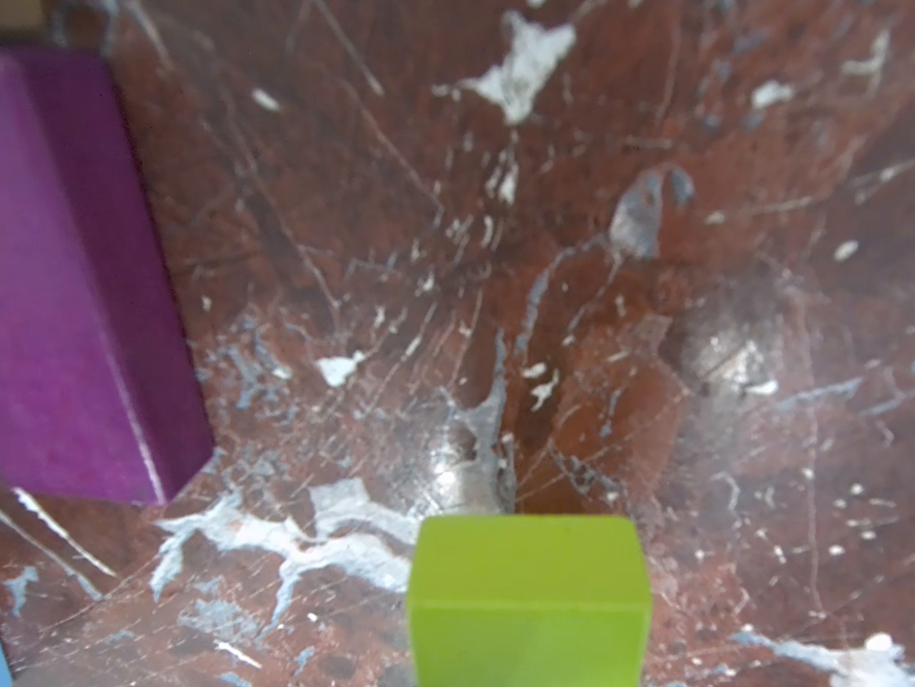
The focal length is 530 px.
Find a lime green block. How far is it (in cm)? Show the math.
Pixel: (530, 598)
Edge pixels: (417, 683), (637, 685)
Span in pixels = √((637 - 417)² + (685 - 683)²) = 220 px
True span ≈ 2.8 cm
Depth = focal length · true span / span in pixels = 530 · 2.8 / 220 = 6.7 cm
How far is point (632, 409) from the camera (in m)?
0.087
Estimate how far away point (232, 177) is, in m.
0.073
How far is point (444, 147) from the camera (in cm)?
6.9
